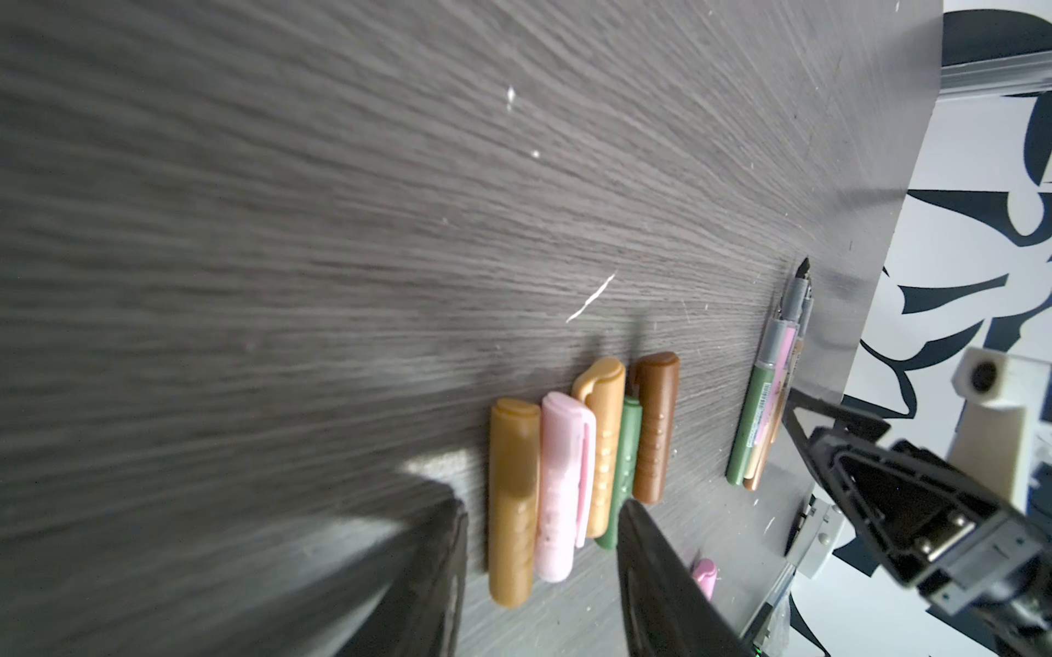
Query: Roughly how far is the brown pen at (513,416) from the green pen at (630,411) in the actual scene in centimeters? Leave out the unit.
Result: 4.9
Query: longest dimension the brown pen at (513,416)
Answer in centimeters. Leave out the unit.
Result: 5.9
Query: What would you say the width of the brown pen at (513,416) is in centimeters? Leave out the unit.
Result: 1.3
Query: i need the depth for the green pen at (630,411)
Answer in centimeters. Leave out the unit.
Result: 12.3
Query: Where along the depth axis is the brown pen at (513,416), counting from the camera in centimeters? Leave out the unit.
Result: 9.1
